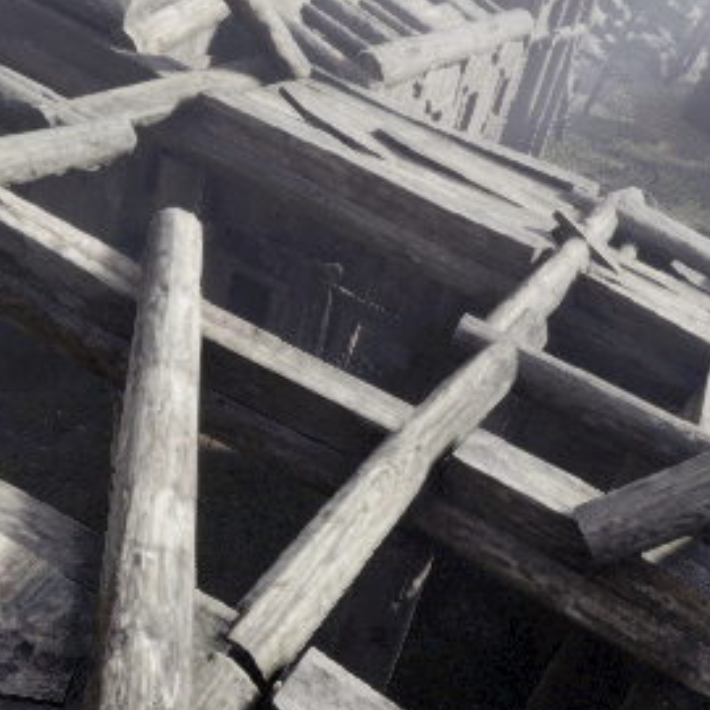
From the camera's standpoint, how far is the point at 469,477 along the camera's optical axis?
578cm

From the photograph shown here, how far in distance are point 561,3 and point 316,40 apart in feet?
42.6

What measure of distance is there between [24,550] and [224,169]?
710cm

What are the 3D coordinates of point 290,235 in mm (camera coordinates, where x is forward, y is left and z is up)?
(13641, 989, 1756)

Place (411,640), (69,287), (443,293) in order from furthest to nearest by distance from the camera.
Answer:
(443,293), (411,640), (69,287)

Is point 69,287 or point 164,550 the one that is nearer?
point 164,550

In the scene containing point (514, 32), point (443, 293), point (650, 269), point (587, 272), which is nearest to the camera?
point (587, 272)

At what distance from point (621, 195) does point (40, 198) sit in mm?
7865

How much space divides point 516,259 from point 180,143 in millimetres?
4301

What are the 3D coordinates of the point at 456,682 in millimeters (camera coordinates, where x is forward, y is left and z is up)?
(11083, -1407, -4566)

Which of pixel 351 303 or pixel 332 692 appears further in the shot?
pixel 351 303

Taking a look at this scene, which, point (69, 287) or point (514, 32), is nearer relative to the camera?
point (69, 287)

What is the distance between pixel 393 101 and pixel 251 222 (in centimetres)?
298

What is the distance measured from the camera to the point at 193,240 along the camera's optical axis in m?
6.73

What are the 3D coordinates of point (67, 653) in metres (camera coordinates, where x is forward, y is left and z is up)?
(3.73, 1.32, -1.38)

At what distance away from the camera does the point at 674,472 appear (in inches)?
206

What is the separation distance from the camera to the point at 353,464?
6112 millimetres

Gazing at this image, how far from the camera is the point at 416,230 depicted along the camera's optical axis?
969cm

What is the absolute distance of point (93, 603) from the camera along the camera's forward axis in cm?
396

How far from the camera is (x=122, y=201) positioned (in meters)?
11.8

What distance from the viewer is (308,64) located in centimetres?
1219

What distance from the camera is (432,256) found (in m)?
9.67

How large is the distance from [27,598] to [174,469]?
3.12 feet
